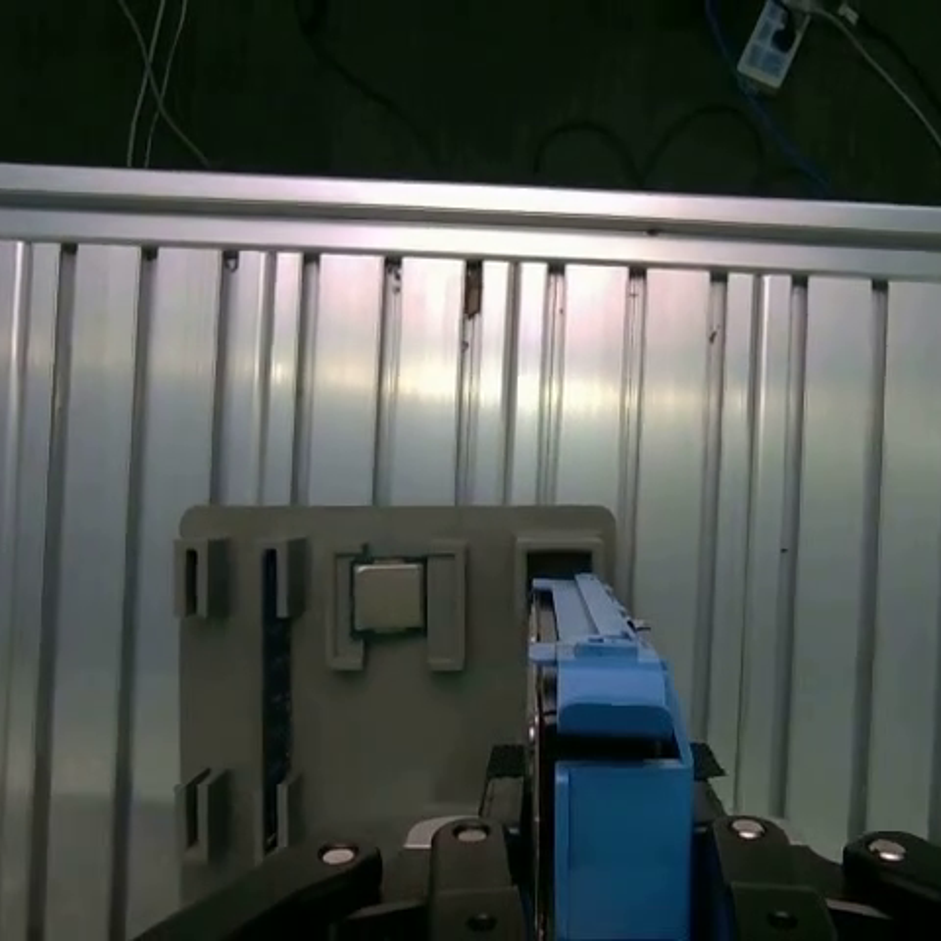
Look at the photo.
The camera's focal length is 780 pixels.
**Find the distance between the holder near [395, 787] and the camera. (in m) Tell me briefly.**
The holder near [395, 787] appears at a camera distance of 0.369 metres.

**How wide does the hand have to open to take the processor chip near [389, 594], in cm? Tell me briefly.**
The real-world width of the processor chip near [389, 594] is close to 3.2 centimetres.

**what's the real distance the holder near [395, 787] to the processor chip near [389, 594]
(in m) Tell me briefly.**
The Euclidean distance from the holder near [395, 787] to the processor chip near [389, 594] measures 0.093 metres.

